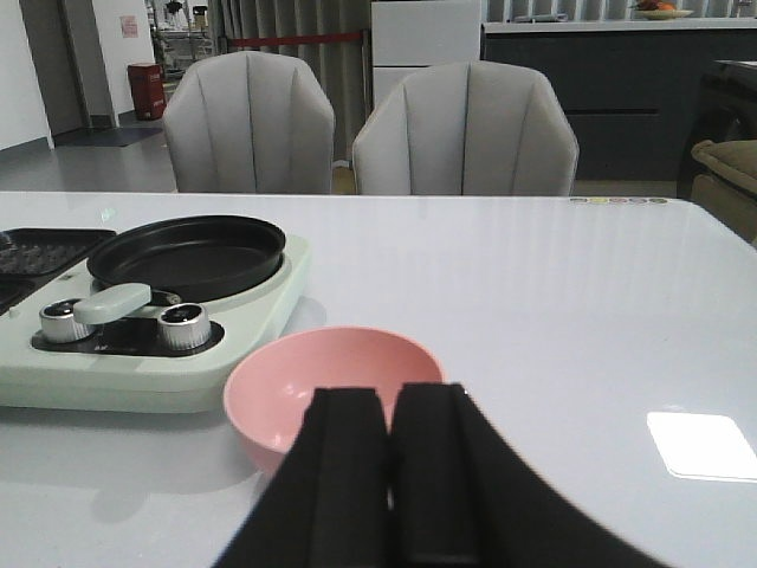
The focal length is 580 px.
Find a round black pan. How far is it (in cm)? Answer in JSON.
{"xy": [211, 257], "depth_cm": 54.8}
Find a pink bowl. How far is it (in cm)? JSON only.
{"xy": [269, 389], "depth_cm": 37.7}
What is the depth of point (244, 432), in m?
0.308
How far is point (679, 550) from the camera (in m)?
0.306
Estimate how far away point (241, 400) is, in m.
0.350
